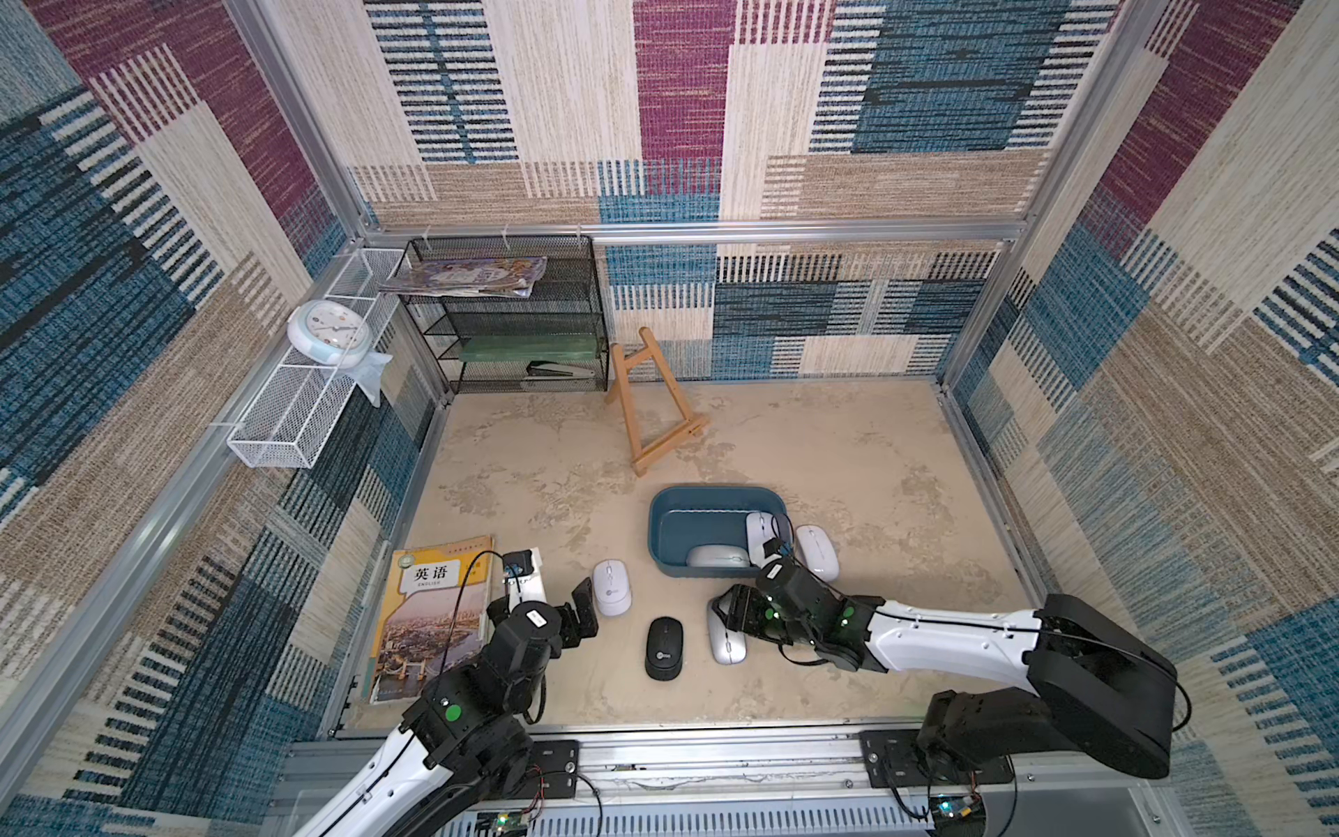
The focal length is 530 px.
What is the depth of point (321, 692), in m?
0.840
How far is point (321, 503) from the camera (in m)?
0.847
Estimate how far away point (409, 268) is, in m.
0.930
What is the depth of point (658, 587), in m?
0.920
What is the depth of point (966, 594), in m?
0.915
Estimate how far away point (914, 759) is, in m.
0.746
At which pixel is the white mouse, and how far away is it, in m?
(610, 575), 0.909 m
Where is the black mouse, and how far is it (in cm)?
(665, 634), 85.2 cm
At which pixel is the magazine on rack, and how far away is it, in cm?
(450, 276), 88.9 cm
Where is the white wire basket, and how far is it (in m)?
(286, 425), 0.710 m
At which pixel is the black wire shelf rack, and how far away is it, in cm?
(553, 340), 112.3 cm
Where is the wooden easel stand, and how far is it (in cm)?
(641, 460), 103.1 cm
